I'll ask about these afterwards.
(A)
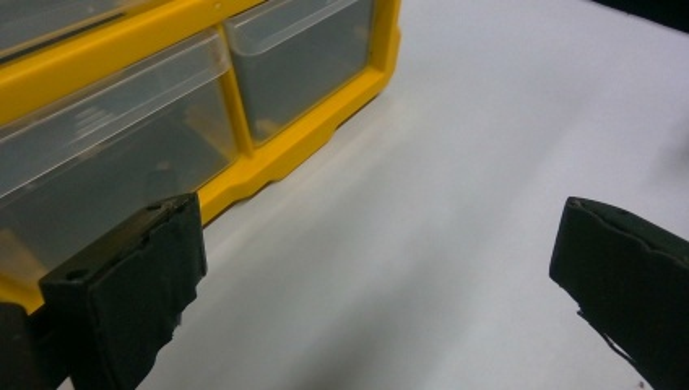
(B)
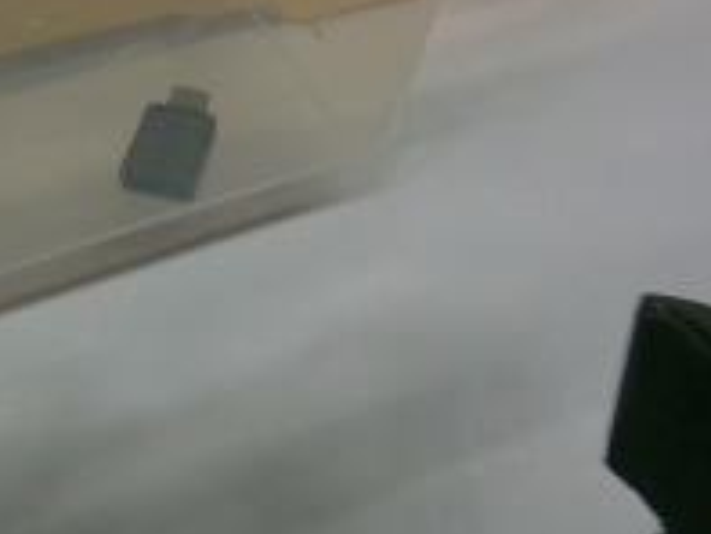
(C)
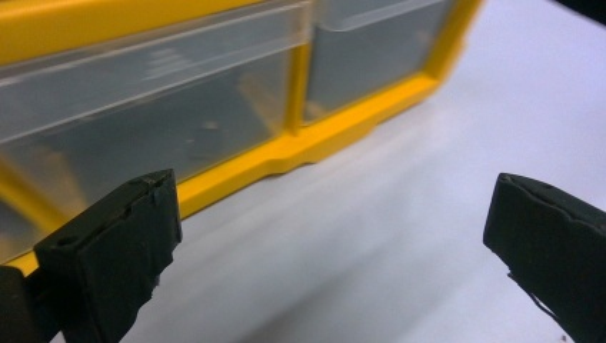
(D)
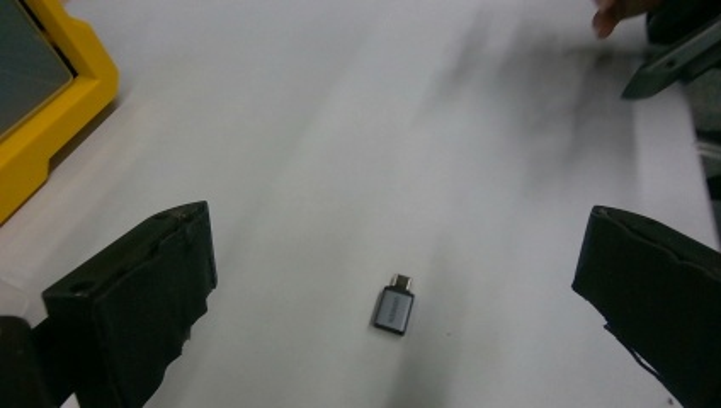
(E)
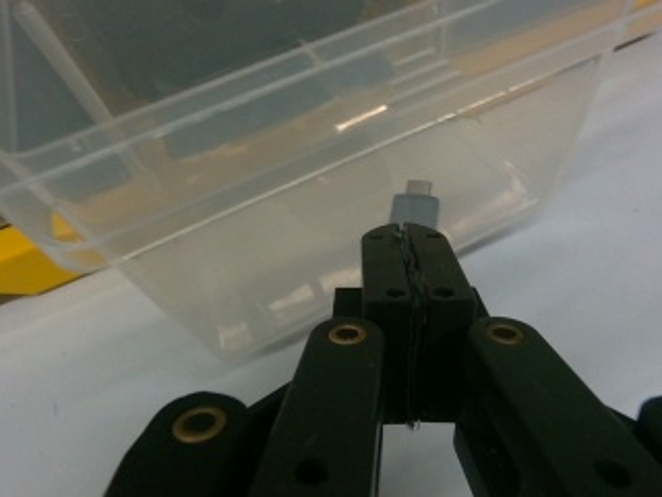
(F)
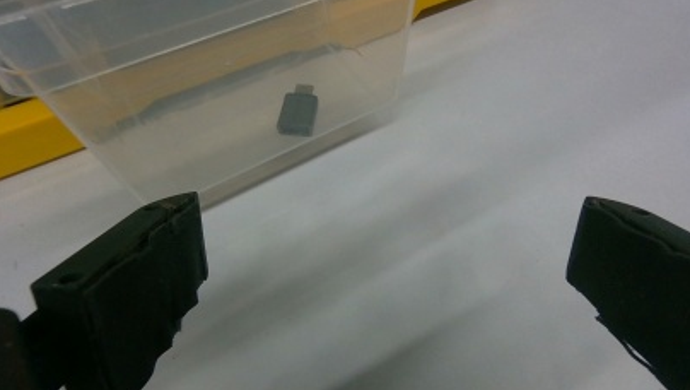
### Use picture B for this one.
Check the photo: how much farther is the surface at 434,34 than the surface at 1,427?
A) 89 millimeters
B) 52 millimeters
A

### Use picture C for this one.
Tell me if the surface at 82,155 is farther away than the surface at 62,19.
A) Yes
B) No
A

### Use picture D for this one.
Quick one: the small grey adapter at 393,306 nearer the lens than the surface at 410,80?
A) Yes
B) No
A

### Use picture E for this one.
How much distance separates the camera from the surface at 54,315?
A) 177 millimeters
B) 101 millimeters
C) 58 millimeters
A

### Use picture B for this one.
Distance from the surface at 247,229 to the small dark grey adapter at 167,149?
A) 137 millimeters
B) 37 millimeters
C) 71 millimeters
B

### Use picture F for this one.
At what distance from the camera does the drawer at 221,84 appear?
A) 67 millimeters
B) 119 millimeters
B

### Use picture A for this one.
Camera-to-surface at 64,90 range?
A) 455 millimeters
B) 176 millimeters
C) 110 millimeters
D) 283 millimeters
C

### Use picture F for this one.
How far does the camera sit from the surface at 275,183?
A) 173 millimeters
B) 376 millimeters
A

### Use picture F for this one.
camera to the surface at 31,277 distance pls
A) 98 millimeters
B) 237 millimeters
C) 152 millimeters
C

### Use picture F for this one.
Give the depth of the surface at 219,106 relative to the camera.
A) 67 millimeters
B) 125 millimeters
B

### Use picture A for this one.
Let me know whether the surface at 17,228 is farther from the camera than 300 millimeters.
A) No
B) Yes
A

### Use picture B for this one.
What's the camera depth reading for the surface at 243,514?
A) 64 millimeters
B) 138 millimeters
B

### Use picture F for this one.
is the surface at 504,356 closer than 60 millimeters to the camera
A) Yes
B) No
B

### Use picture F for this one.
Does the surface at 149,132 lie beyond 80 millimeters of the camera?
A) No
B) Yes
B

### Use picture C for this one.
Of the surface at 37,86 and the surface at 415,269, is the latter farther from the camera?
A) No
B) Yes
B

